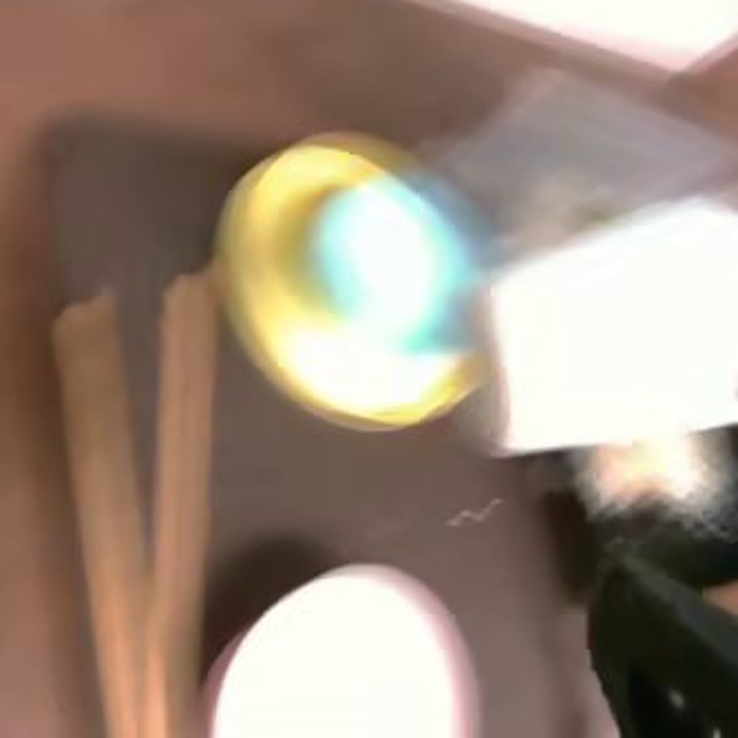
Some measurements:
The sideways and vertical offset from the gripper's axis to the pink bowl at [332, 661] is 2.4 cm to the right and 21.9 cm down.
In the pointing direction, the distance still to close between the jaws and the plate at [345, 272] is 32.2 cm.
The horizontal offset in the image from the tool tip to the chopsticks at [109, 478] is 8.2 cm to the left.
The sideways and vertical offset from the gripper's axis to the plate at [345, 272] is 3.6 cm to the right and 7.6 cm down.
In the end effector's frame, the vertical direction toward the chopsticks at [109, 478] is down.
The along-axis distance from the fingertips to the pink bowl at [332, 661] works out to 17.2 cm.
